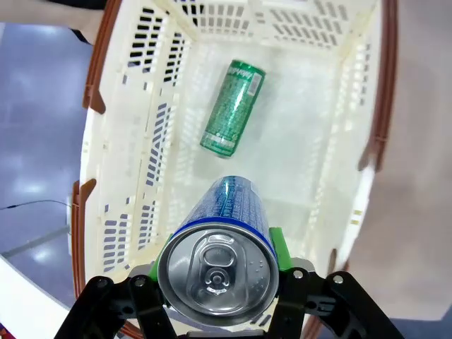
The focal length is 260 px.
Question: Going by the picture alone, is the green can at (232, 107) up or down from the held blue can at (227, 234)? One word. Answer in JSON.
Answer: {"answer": "up"}

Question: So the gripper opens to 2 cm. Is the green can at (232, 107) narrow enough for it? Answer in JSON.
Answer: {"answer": false}

